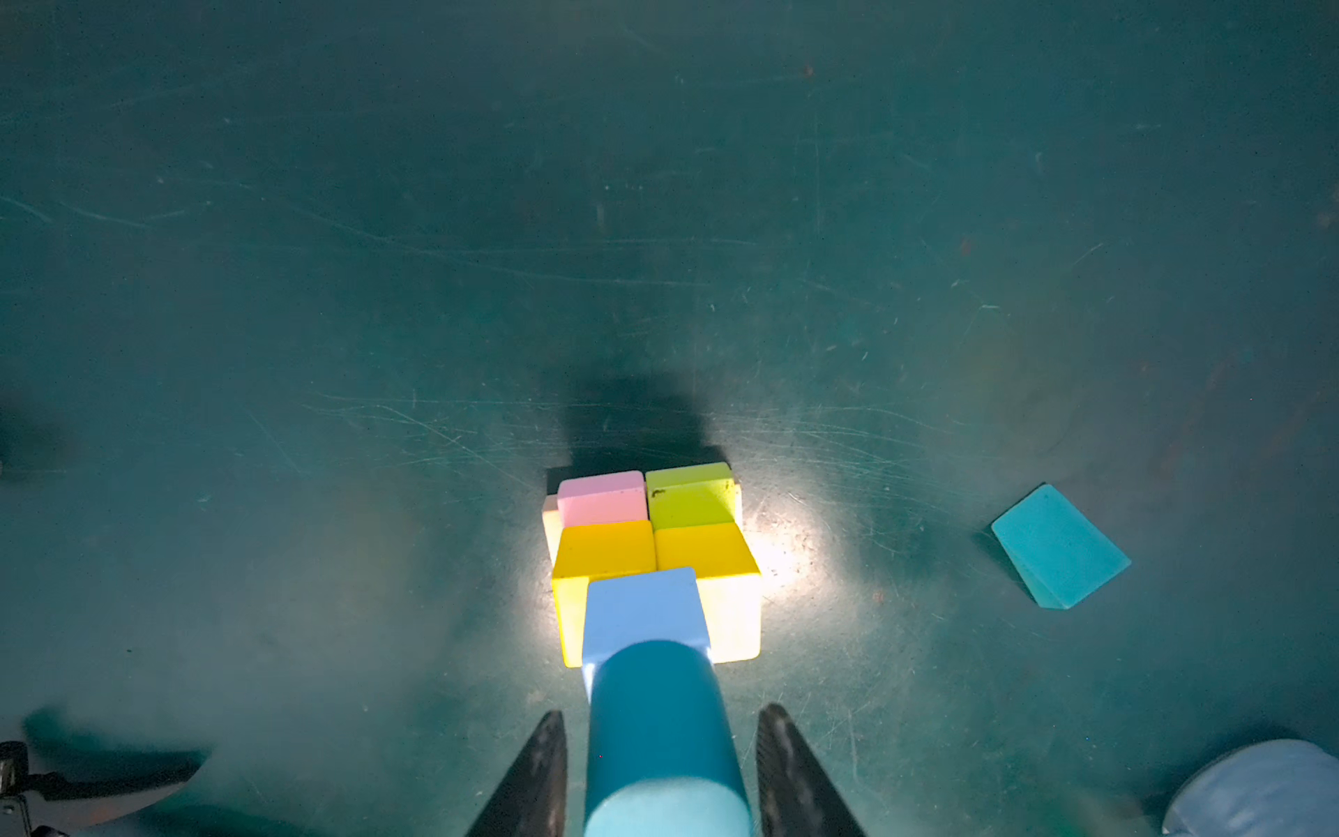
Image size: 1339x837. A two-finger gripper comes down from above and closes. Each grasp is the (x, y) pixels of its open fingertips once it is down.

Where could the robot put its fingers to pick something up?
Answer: [[998, 596], [1101, 509]]

